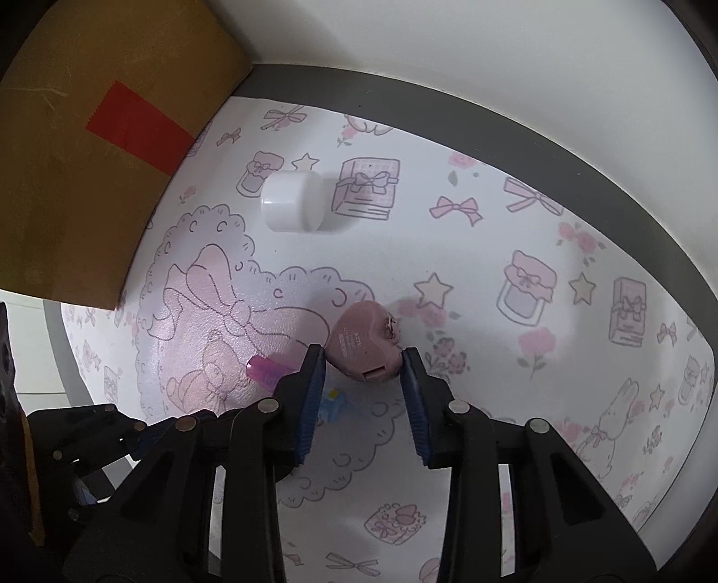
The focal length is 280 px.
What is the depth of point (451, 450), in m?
0.066
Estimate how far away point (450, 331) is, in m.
0.136
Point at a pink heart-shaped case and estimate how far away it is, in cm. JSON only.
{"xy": [366, 348], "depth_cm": 11.1}
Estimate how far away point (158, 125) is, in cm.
16.2
